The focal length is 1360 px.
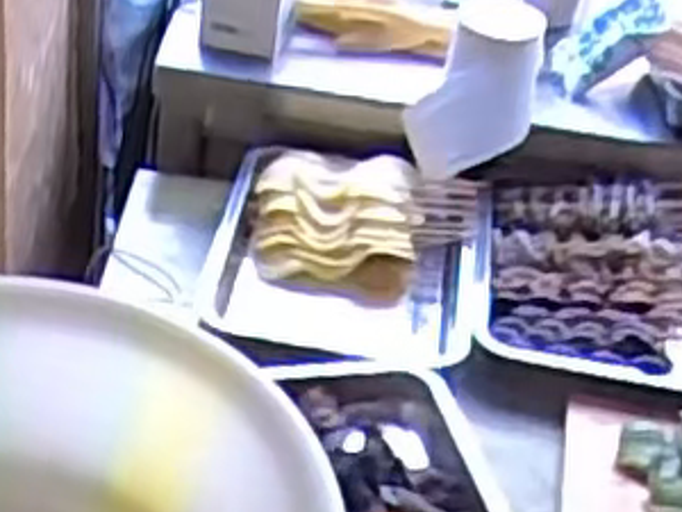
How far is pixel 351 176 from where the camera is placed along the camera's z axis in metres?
1.560

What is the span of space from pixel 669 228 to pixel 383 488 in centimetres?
52.8

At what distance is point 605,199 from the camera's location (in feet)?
5.028

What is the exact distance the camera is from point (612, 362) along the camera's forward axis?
1350mm

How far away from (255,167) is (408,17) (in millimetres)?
303

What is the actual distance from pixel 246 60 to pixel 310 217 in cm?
23.6

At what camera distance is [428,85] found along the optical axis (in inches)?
64.01

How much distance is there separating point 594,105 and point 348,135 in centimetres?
29.0

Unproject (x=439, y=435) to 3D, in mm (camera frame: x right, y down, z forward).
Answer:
(87, 159, 1218)

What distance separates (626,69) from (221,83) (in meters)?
0.480

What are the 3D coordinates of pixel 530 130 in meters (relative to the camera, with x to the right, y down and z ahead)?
(0.218, -0.145, 1.609)

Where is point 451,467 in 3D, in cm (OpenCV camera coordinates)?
(9.5, 18.5, 120.3)

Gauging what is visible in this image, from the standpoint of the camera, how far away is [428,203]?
1559 millimetres

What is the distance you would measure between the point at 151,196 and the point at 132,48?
0.918ft

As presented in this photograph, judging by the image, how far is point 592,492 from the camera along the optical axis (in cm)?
122.0

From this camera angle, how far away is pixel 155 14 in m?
1.798

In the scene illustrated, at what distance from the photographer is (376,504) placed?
1128 millimetres

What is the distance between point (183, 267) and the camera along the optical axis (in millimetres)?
1648
